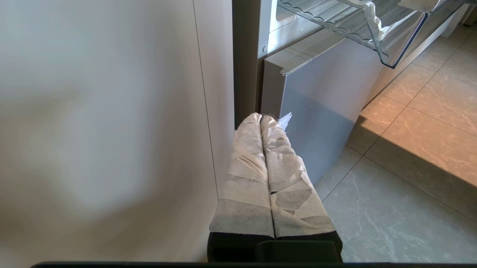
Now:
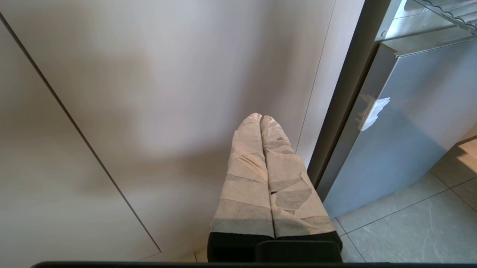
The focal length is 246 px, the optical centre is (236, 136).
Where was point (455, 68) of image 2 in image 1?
[339, 65]
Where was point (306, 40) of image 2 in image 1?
[177, 80]
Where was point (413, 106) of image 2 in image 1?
[314, 109]
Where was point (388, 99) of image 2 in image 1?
[290, 114]
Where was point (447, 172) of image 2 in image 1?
[357, 141]
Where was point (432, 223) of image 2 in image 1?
[359, 193]
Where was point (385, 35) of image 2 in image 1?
[267, 50]
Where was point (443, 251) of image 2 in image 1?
[373, 215]
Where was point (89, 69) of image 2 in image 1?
out of view
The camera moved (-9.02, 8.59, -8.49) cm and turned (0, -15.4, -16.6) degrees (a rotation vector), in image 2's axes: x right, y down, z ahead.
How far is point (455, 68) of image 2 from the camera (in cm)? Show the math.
Match in image 1: (339, 65)
Lens distortion: small
Corrected for the turn = (339, 65) rotated by (0, 15.4, 16.6) degrees = (449, 101)
Parallax in y = 101 - 68 = 33 px
Pixels from centre = 101 - 136 = -35 px
Depth = (focal length · move down - pixels from centre · move ahead) / parallax = (246 · 8.59 - (-35) · (-8.49)) / 33 = (2113.14 - 297.15) / 33 = 1815.99 / 33 = 55.0 cm
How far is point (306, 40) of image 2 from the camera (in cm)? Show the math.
Match in image 1: (177, 80)
Lens distortion: small
Corrected for the turn = (177, 80) rotated by (0, 15.4, 16.6) degrees = (261, 76)
Parallax in x = 261 - 306 = -45 px
Pixels from centre = 261 - 236 = 25 px
Depth = (focal length · move right - pixels from centre · move ahead) / parallax = (246 · (-9.02) - 25 · (-8.49)) / (-45) = (-2218.92 - (-212.25)) / (-45) = -2006.67 / (-45) = 44.6 cm
